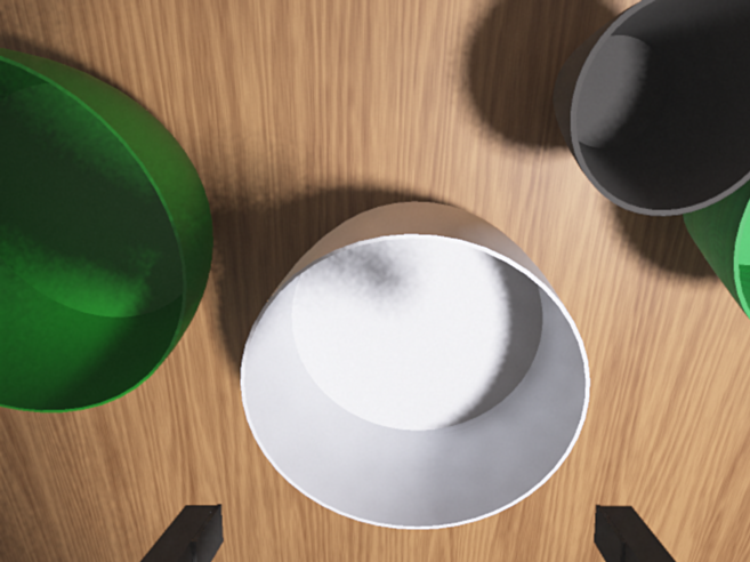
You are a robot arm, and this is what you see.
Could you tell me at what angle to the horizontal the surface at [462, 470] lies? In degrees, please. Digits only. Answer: 86
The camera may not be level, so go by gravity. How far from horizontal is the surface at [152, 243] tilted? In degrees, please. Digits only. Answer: 0
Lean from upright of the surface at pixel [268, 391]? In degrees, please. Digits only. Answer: 3
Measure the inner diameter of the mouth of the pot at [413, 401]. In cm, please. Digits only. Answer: 12.8
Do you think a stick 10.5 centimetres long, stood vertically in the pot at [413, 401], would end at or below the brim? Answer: No
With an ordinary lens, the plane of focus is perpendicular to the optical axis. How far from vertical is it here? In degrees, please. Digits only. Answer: 67
